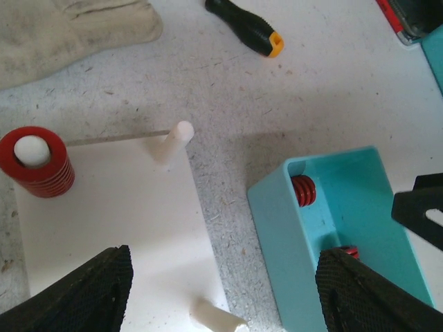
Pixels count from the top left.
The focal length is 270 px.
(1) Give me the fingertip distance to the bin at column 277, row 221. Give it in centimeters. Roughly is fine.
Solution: 12
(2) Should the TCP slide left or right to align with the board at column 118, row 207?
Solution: left
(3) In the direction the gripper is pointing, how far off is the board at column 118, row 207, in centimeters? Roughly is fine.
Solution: 9
